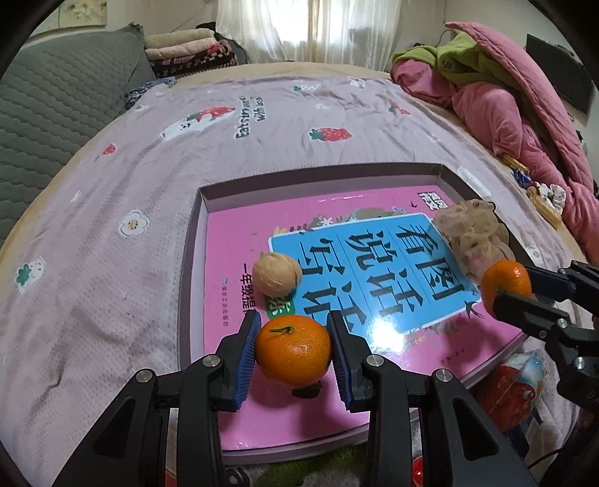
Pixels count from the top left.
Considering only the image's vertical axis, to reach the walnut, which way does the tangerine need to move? up
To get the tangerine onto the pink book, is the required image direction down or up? up
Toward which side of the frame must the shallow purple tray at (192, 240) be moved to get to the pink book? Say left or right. right
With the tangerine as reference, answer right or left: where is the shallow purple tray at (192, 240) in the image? left
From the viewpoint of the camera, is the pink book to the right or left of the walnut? right
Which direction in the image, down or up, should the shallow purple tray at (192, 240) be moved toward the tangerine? down
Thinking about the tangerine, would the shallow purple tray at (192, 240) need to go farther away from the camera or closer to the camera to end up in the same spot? closer
